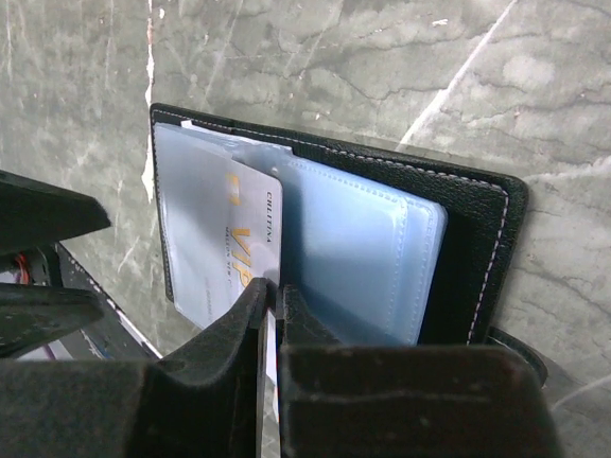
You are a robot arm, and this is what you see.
The silvery credit card: left or right of the hand?
left
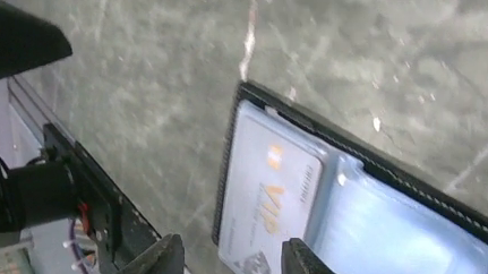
The card holder at (x=473, y=248): left or right of the hand?
right
